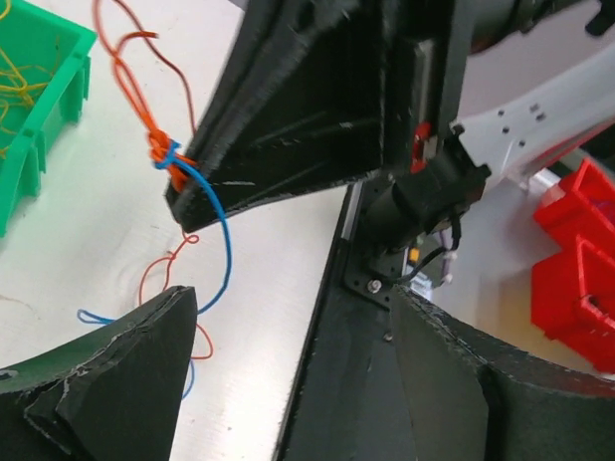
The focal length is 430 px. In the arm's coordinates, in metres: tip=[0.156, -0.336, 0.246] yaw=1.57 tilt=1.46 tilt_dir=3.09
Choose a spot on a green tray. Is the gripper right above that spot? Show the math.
Green tray: pixel (46, 44)
Going straight down, the gripper lands at: (164, 415)
Error right in the picture ≈ -0.156 m
Error up in the picture ≈ 0.264 m
Picture right, in the arm's axes = (cos(yaw), sin(yaw)) = (cos(1.57), sin(1.57)) = (0.001, 1.000)
Picture up, in the arm's axes = (-sin(yaw), cos(yaw)) = (-1.000, 0.001)
Move = error right × picture right + error up × picture up = -0.156 × (0.001, 1.000) + 0.264 × (-1.000, 0.001) = (-0.264, -0.156) m
Goal = tip + move = (0.156, -0.336) + (-0.264, -0.156) = (-0.108, -0.492) m
Distance to move = √((-0.264)² + (-0.156)²) = 0.307 m
Lined up (within 0.02 m)? 0.307 ≥ 0.02, so no
